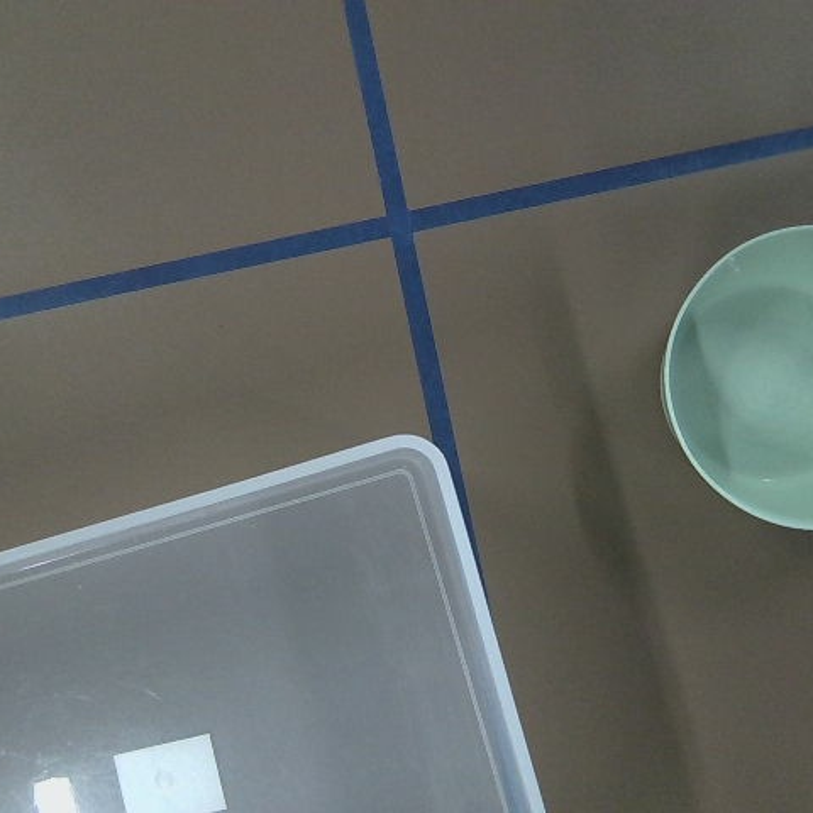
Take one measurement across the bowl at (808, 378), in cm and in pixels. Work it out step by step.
Real size ≈ 12.1 cm
Edges: (804, 226), (804, 529)
Size in pixels = 529 - 226 = 303 px
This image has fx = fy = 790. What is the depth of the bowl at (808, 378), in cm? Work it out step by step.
Distance from the camera = focal length × real size / size in pixels = 790 × 12.1 / 303 = 31.5 cm
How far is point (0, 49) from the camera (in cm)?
35.9
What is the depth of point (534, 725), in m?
0.349
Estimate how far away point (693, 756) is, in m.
0.348
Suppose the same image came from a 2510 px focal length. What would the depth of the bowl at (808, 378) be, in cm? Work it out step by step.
Distance from the camera = focal length × real size / size in pixels = 2510 × 12.1 / 303 = 100.2 cm
